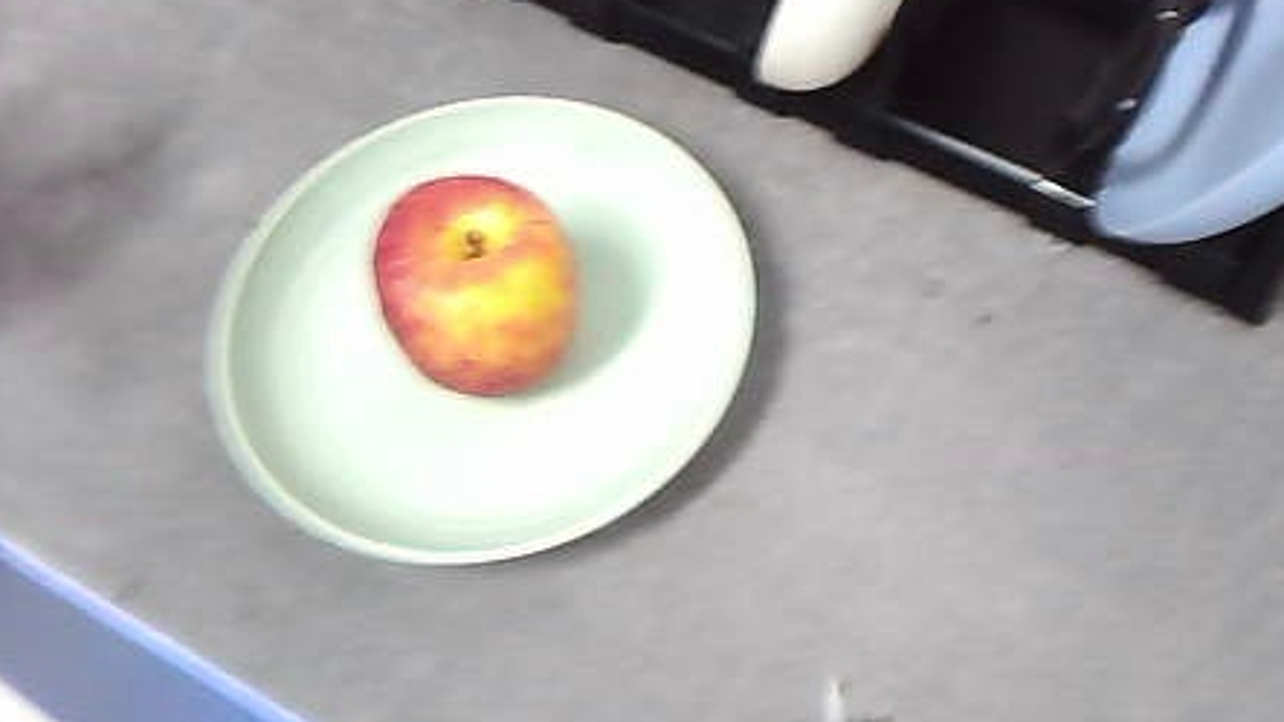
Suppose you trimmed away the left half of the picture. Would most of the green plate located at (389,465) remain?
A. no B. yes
A. no

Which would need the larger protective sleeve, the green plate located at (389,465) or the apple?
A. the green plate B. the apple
A. the green plate

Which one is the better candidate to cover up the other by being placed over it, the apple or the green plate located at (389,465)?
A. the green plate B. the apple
A. the green plate

